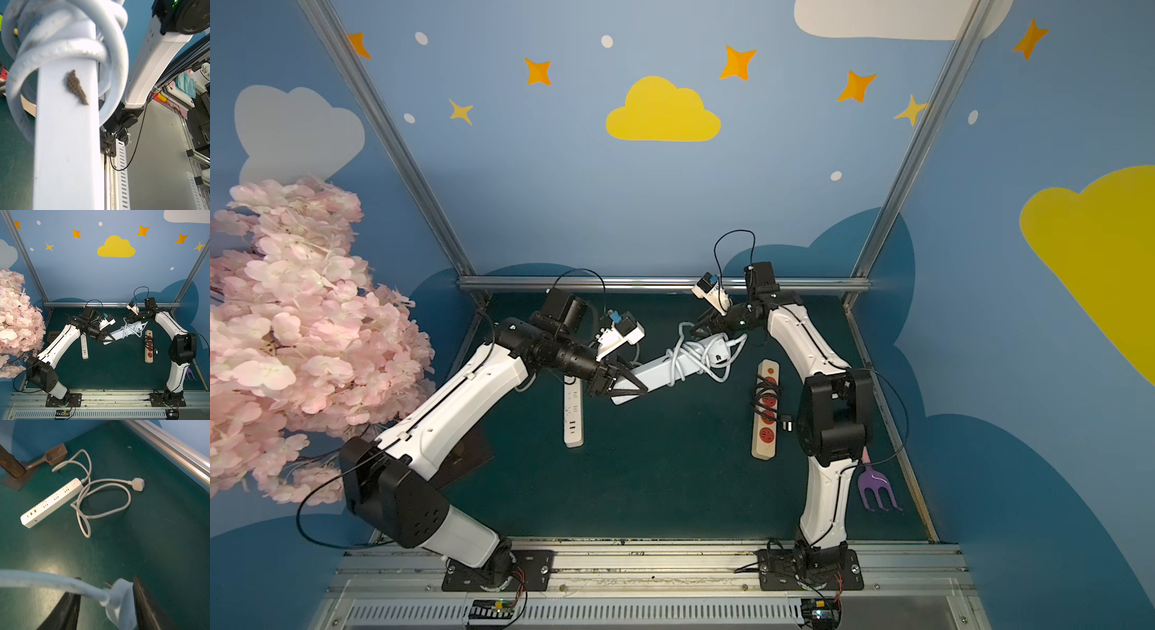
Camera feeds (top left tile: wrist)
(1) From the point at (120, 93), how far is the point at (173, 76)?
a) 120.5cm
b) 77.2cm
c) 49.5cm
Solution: b)
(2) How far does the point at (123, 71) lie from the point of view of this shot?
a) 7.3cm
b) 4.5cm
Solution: a)
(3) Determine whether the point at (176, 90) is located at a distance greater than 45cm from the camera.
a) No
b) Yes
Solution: b)
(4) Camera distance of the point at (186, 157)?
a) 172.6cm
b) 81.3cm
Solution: b)
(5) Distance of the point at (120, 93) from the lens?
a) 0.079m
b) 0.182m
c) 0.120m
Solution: a)
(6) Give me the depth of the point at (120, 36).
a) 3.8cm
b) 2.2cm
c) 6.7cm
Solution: c)
